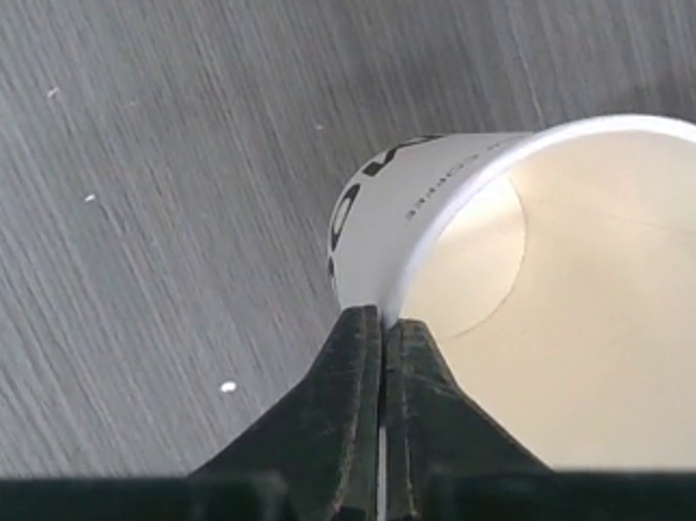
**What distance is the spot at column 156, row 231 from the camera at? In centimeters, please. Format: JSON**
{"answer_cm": 28.2}

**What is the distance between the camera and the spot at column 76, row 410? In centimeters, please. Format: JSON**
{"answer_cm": 28.8}

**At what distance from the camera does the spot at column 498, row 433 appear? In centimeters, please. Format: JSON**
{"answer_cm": 9.0}

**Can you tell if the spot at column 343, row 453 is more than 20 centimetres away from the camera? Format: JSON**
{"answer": false}

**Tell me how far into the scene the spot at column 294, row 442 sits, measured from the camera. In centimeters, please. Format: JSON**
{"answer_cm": 8.8}

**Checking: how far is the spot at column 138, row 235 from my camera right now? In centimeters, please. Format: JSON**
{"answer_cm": 28.1}

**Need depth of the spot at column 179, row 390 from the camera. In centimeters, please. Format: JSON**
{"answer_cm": 29.6}

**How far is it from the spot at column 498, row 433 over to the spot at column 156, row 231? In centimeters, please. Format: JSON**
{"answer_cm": 21.0}

